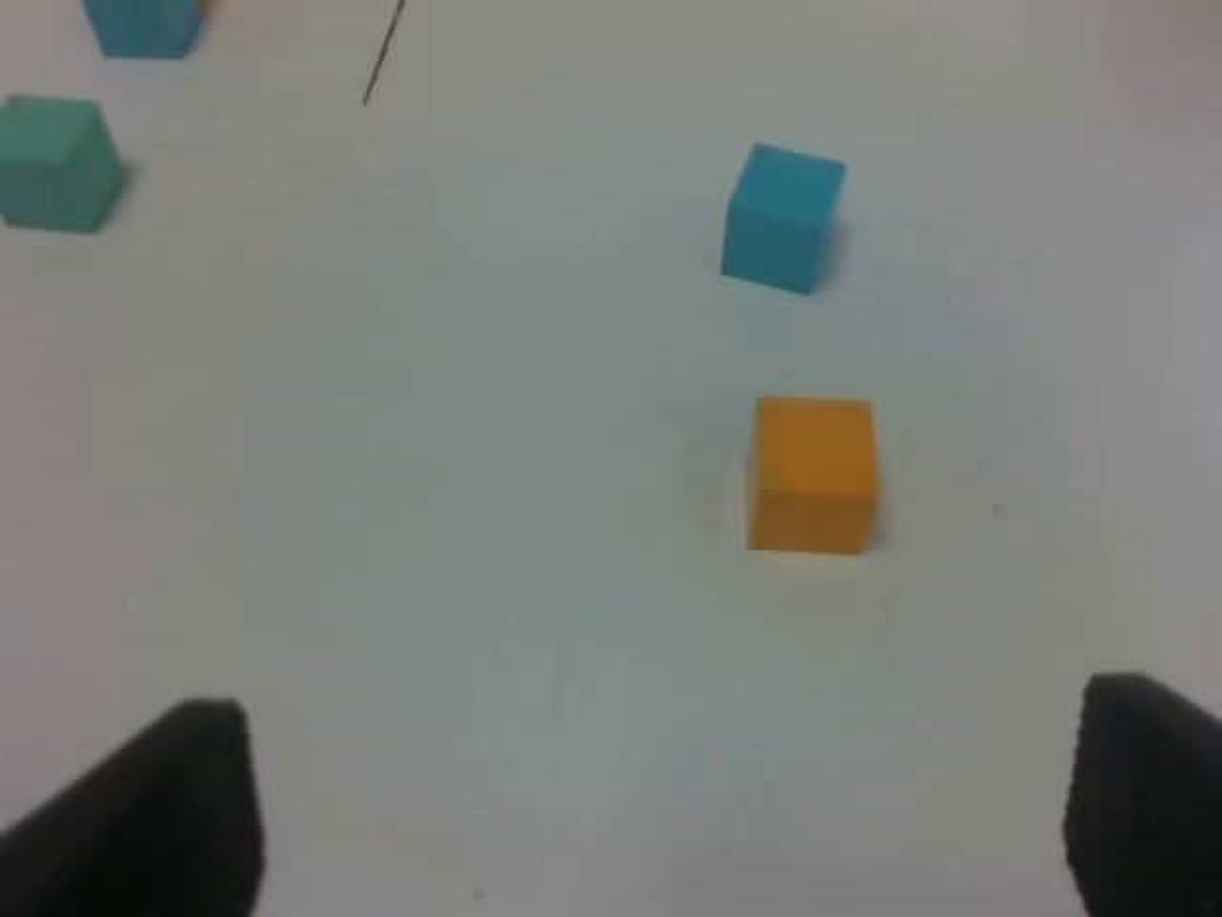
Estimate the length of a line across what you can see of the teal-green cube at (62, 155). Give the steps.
Physical span: about 5.5 cm
Endpoints: (62, 100), (62, 230)
Span in the image = 230 - 100 = 130 px
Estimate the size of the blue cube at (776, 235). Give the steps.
Physical span: about 5.5 cm
Endpoints: (765, 283), (796, 153)
Span in the image = sqrt((796 - 765)^2 + (283 - 153)^2) = 134 px
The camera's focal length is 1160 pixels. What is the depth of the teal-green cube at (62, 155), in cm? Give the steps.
Distance from the camera = focal length * physical span / span in the image = 1160 * 5.5 / 130 = 49.1 cm
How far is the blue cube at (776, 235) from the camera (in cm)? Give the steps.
Distance from the camera = focal length * physical span / span in the image = 1160 * 5.5 / 134 = 47.6 cm
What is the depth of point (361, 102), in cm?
57.6
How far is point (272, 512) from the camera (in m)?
0.43
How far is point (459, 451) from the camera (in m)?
0.45
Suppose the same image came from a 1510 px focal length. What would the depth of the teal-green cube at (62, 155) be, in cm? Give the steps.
Distance from the camera = focal length * physical span / span in the image = 1510 * 5.5 / 130 = 63.9 cm
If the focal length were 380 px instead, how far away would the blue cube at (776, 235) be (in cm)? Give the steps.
Distance from the camera = focal length * physical span / span in the image = 380 * 5.5 / 134 = 15.6 cm
